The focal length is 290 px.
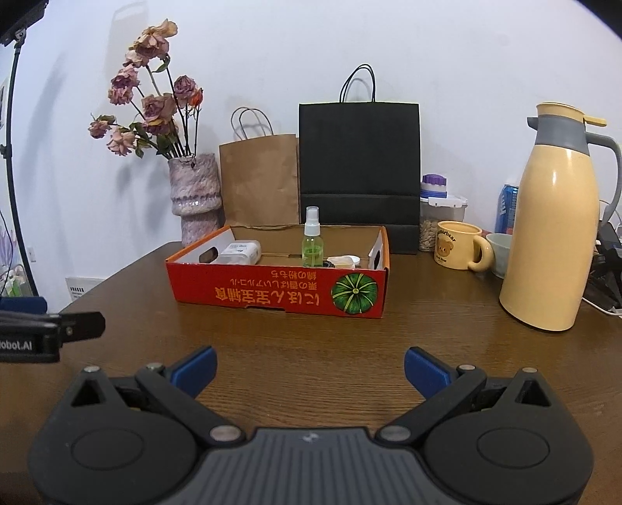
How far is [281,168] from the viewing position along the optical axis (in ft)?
2.06

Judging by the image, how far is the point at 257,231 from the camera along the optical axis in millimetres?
598

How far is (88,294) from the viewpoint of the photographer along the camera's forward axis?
1.560ft

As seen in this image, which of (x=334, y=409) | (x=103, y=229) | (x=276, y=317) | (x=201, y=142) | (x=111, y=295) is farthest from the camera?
(x=103, y=229)

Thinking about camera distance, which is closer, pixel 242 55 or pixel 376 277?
pixel 376 277

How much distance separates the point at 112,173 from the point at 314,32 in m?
0.77

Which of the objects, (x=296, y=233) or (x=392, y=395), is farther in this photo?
(x=296, y=233)

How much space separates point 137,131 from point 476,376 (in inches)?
32.28

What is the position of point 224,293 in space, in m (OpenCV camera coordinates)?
(-0.126, 0.019, 0.403)

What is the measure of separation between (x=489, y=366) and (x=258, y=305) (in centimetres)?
30.8

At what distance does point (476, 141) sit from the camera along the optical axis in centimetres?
57.1

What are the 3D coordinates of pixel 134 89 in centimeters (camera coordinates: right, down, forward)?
(-56.2, -60.5, 63.2)

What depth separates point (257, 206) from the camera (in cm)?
66.4

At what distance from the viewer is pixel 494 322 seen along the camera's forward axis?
13.46 inches

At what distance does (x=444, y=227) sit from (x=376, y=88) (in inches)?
14.48

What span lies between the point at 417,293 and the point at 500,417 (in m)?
0.40

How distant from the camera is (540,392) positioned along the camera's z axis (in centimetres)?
6.2

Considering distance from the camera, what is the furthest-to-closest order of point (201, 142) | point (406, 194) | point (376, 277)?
point (201, 142) → point (406, 194) → point (376, 277)

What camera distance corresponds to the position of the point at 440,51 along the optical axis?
488mm

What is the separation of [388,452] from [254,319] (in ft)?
1.14

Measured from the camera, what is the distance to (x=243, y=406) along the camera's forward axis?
0.796ft

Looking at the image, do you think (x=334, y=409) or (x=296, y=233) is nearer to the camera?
(x=334, y=409)

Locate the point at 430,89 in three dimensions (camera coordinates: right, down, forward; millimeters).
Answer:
(286, -461, 540)
